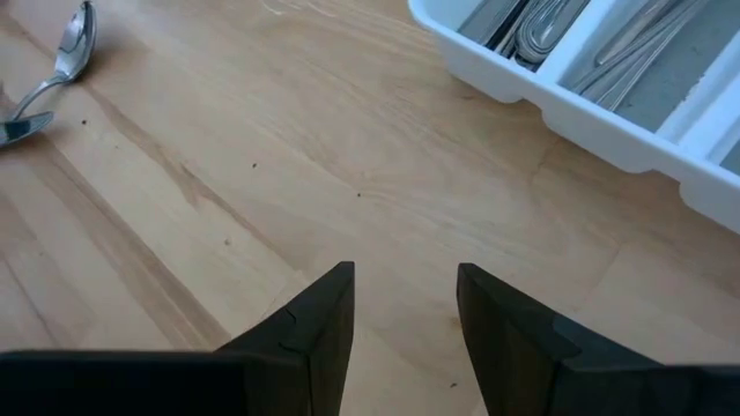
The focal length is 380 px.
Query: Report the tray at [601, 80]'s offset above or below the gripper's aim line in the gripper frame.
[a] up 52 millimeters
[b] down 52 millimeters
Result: [a]
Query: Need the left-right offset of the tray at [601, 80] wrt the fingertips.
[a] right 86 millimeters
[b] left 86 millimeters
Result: [a]
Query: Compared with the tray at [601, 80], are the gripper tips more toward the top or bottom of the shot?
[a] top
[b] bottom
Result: [b]
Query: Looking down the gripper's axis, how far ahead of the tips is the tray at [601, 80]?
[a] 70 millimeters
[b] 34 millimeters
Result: [a]
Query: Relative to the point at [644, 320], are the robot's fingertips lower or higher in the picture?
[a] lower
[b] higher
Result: [b]
